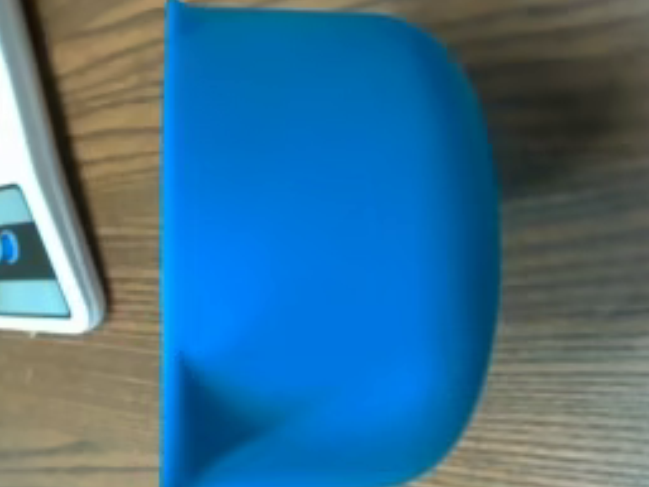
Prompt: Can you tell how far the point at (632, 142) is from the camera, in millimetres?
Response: 175 millimetres

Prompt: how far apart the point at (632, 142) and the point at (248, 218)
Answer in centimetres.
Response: 10.9 centimetres

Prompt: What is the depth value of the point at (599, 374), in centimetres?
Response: 19.3 centimetres

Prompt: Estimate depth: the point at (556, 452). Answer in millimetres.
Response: 204 millimetres

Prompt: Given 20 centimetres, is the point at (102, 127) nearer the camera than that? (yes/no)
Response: No

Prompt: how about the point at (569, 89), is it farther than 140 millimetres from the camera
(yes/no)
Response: Yes

